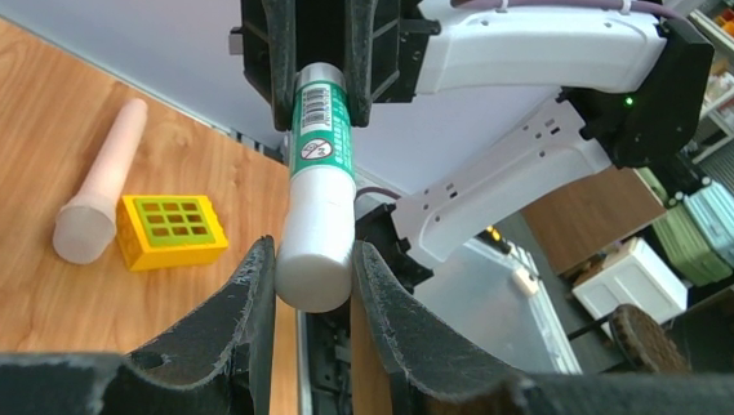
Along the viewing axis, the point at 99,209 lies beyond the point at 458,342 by 0.367 m.
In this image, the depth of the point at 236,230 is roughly 0.626 m.
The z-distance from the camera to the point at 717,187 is 3.796 m.
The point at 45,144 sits 0.516 m from the camera.
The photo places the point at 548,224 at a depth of 3.675 m.
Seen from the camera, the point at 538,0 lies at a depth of 0.396 m.
